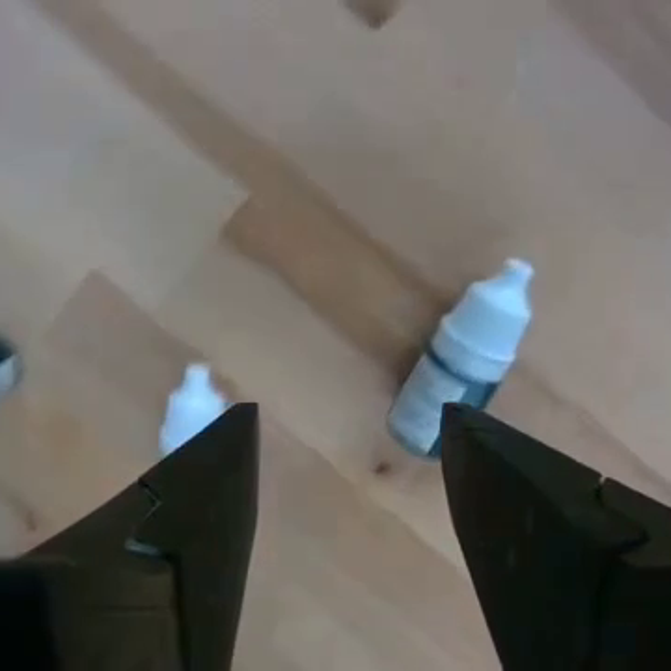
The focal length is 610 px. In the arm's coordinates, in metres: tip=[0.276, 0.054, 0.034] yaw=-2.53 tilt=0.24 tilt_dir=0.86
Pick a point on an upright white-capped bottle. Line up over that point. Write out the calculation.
Upright white-capped bottle: pixel (466, 355)
Where the gripper would land: (388, 333)
Offset right in the image ≈ 0.018 m
Offset up in the image ≈ 0.003 m
Image right, in the arm's axes = (cos(yaw), sin(yaw)) = (cos(-2.53), sin(-2.53)) = (-0.819, -0.574)
Image up, in the arm's axes = (-sin(yaw), cos(yaw)) = (0.574, -0.819)
Move = offset right × image right + offset up × image up = 0.018 × (-0.819, -0.574) + 0.003 × (0.574, -0.819) = (-0.013, -0.013) m
New position = tip + move = (0.276, 0.054) + (-0.013, -0.013) = (0.263, 0.041) m
Distance to move = √((-0.013)² + (-0.013)²) = 0.018 m
Lined up before the move (within 0.02 m)? 0.018 < 0.02, so yes
